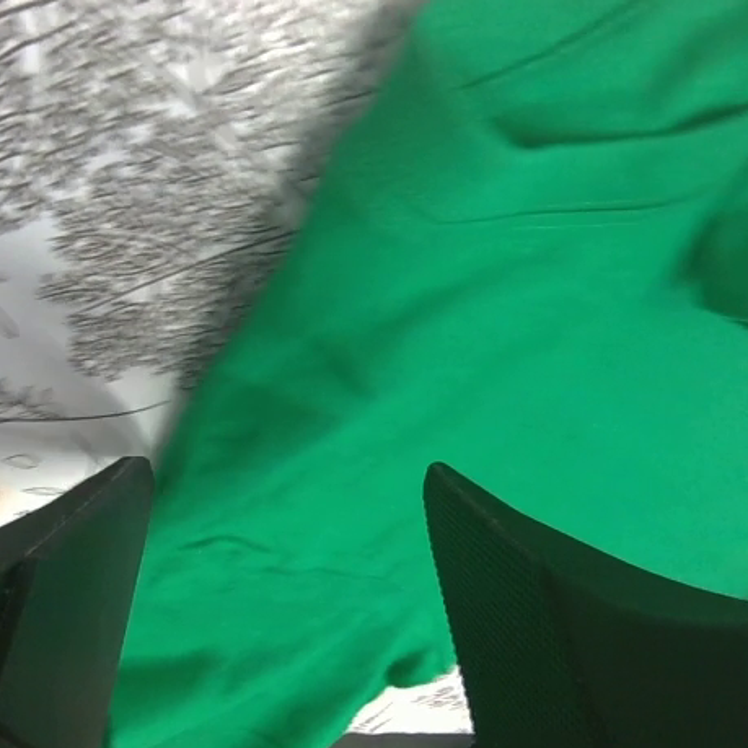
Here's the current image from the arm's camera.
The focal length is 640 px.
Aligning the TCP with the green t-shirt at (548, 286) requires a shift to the right.
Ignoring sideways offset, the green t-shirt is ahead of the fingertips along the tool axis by 0.041 m.
